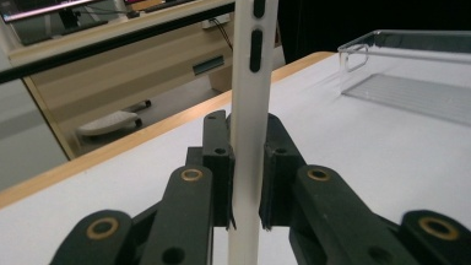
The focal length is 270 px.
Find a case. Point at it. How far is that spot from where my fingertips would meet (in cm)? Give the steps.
Where the fingertips would meet: at (234, 135), depth ~ 11.4 cm
Case: at (249, 112), depth ~ 8.0 cm
Forward = object depth - fingertip depth = 8.0 - 11.4 = -3.4 cm
Right of the fingertips ~ 0.2 cm
Down from the fingertips ~ -0.9 cm
Total distance = sqrt(forward**2 + right**2 + down**2) = sqrt((-3.4)**2 + 0.2**2 + (-0.9)**2) = 3.5 cm
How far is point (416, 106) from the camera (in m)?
0.339
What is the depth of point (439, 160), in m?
0.256
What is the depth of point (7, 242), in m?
0.292
